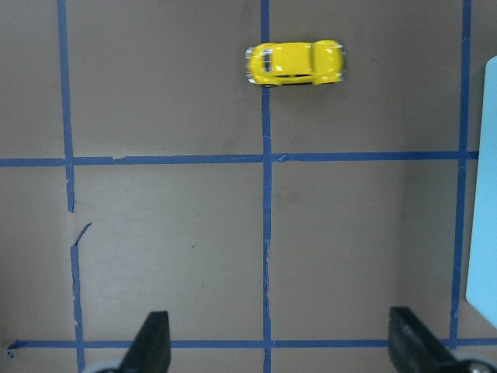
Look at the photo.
gripper aperture needed for the car at (275, 64)? A rough figure will do. Tell me briefly.
The car at (275, 64) is approximately 5 centimetres in width.

What is the longest measurement of the car at (275, 64)? A rough figure will do. Tell me briefly.
The length of the car at (275, 64) is about 11 centimetres.

Depth reading at the car at (275, 64)? A rough figure will do. Tell me briefly.
Looking through the camera, the car at (275, 64) is about 40 centimetres away.

